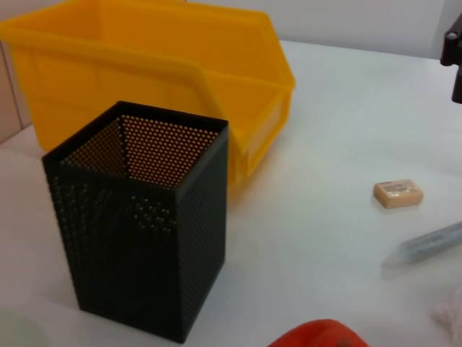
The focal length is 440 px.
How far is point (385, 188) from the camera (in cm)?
36.3
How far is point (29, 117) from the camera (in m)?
0.468
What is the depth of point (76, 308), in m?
0.273
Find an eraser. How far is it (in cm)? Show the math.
Pixel: (398, 193)
Edge pixels: (396, 180), (400, 206)
Span in pixels = √((400 - 396)² + (206 - 180)²) = 26 px
Actual span ≈ 2.3 cm
Depth = focal length · actual span / span in pixels = 440 · 2.3 / 26 = 38.9 cm
